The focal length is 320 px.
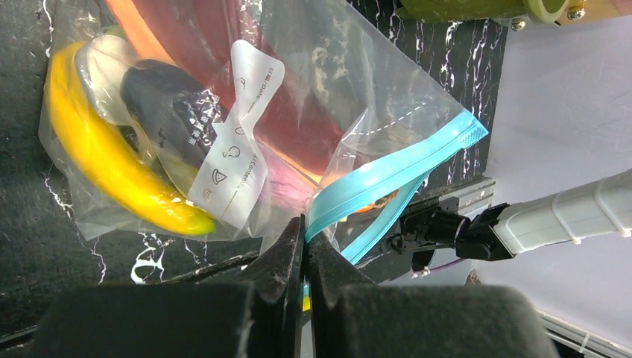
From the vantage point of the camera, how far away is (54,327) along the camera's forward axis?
3.1cm

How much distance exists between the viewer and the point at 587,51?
0.598 metres

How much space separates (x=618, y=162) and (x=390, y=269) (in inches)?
18.88

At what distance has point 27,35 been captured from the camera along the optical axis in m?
0.195

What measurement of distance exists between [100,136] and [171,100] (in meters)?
0.053

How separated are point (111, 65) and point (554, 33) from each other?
2.554ft

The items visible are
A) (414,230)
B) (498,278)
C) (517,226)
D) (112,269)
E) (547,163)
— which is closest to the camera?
(112,269)

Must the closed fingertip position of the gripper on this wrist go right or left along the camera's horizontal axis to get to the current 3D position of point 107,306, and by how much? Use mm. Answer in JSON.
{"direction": "left", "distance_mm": 19}

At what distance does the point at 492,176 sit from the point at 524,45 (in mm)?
293

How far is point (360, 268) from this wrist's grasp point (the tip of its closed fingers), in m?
0.359

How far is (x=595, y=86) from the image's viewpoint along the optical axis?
0.598 metres

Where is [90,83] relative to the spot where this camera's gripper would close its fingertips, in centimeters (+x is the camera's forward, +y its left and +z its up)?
(3.2, 12.3, 7.5)

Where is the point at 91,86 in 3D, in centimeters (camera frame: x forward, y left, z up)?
(18.2, 12.5, 5.4)

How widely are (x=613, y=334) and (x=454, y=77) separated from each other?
2.040ft

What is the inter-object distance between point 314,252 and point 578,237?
17.39 inches

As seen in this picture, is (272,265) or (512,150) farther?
(512,150)

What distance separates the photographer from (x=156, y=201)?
0.204 m

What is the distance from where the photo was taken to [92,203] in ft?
0.748

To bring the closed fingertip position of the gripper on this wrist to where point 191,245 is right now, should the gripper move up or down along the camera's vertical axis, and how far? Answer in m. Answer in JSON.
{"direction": "down", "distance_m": 0.039}

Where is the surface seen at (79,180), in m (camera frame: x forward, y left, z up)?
(0.218, 0.158, 0.001)

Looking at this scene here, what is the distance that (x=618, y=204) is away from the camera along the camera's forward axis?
345 millimetres

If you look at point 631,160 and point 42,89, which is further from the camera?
point 631,160

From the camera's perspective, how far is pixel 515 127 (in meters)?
0.707

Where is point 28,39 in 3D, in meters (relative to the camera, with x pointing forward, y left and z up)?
(0.196, 0.173, 0.088)

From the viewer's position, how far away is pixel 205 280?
314 mm

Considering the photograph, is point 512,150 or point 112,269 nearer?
point 112,269

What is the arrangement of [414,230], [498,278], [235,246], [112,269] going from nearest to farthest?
1. [112,269]
2. [235,246]
3. [414,230]
4. [498,278]
